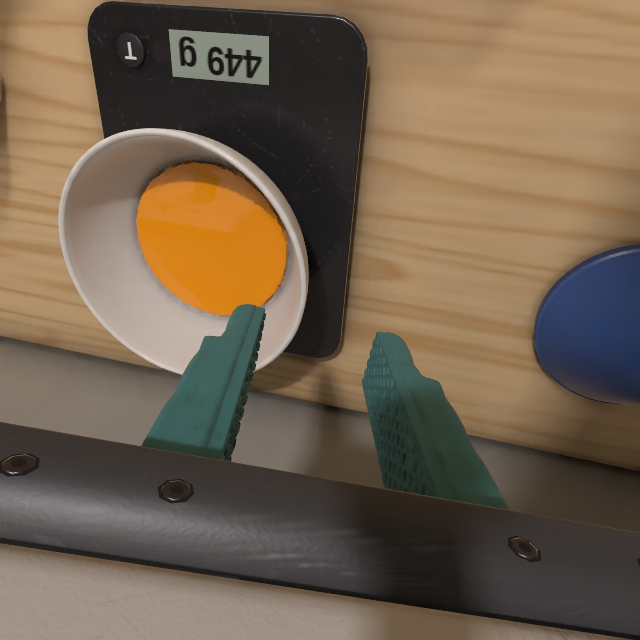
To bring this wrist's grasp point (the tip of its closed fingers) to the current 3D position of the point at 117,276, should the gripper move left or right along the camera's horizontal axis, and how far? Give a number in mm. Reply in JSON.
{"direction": "left", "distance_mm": 131}

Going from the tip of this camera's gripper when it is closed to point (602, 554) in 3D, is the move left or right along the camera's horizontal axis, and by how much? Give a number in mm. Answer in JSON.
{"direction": "right", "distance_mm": 44}

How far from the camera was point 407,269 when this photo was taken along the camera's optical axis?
12.86 inches

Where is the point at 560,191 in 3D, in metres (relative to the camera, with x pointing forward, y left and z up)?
(0.280, -0.141, 0.075)

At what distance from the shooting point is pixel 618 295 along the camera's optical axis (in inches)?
10.78

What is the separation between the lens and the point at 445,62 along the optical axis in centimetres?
26.2

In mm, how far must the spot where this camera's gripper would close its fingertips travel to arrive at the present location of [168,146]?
157

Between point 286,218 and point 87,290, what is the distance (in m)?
0.144

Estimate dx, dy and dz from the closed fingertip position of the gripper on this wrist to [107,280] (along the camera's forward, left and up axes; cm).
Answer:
(12.3, 13.5, 3.6)

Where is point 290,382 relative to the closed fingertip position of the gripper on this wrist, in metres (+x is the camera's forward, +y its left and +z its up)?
(0.216, 0.023, -0.042)

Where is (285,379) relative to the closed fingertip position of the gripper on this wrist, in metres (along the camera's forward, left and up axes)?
(0.216, 0.027, -0.039)

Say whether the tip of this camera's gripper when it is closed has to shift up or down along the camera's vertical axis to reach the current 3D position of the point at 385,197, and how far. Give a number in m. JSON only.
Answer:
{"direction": "up", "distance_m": 0.089}

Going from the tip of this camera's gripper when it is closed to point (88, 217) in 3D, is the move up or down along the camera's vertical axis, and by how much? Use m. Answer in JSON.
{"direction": "up", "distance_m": 0.072}

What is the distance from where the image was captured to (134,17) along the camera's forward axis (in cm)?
27.3

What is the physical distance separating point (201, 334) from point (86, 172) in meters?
0.121

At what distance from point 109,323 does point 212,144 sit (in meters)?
0.141

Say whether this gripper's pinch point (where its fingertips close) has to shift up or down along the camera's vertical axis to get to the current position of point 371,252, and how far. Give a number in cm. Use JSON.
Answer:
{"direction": "up", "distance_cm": 5.7}

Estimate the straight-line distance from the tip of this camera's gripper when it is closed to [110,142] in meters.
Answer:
0.153

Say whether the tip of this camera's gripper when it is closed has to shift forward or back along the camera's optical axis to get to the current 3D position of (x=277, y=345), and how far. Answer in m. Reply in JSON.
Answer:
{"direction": "forward", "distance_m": 0.098}

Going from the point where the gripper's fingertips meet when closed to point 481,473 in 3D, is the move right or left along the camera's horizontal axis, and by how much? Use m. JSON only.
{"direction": "right", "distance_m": 0.037}
